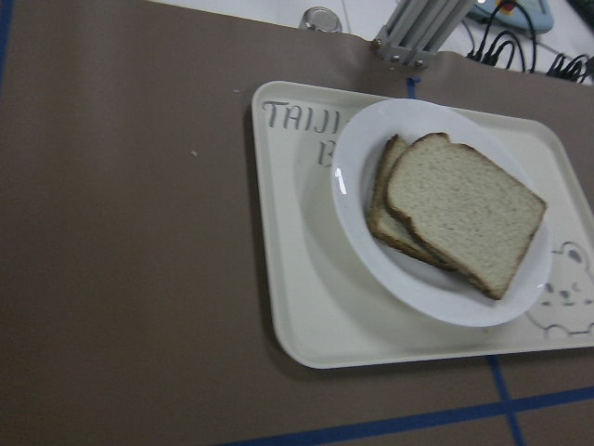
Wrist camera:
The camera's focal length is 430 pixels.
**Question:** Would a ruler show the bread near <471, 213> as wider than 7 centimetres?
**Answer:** yes

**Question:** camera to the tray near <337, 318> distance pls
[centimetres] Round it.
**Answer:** The tray near <337, 318> sits about 34 centimetres away.

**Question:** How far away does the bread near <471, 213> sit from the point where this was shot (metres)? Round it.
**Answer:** Roughly 0.39 metres from the viewpoint.

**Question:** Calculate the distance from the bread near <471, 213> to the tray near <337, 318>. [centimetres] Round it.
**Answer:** I get 16 centimetres.

